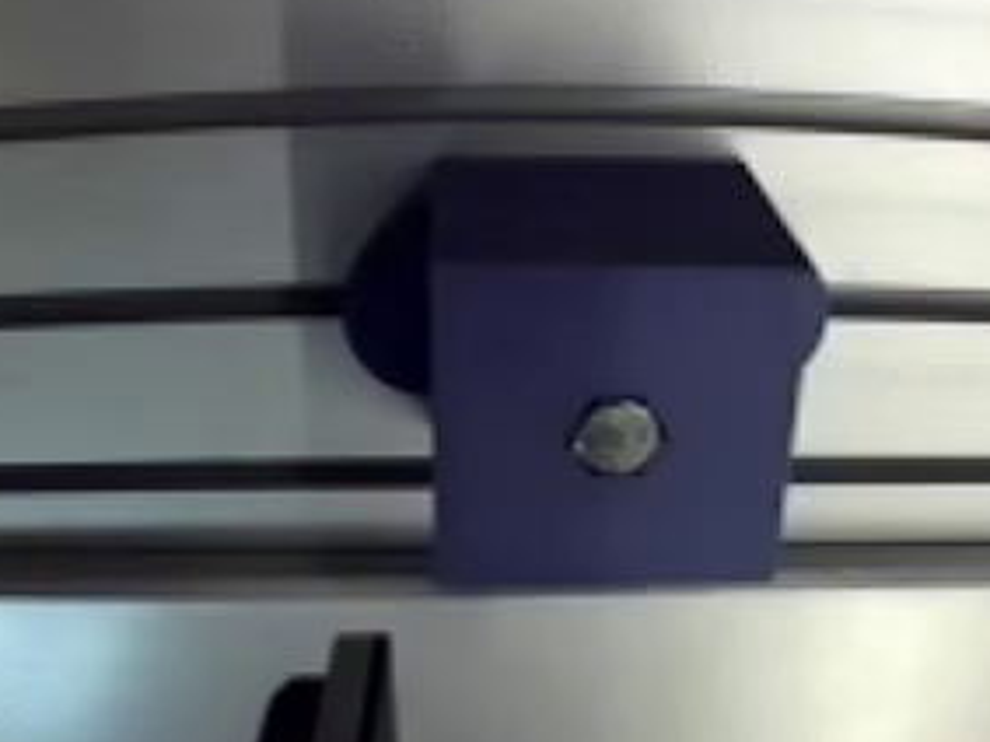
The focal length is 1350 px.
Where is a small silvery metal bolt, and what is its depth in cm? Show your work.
Location: (620, 435)
Opposite edges: (571, 437), (662, 437)
Span in pixels = 662 - 571 = 91 px
Real span ~ 1.9 cm
Depth = focal length * real span / span in pixels = 1350 * 1.9 / 91 = 28.2 cm
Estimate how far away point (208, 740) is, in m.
0.39
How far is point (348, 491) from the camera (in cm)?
36.0
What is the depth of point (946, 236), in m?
0.32
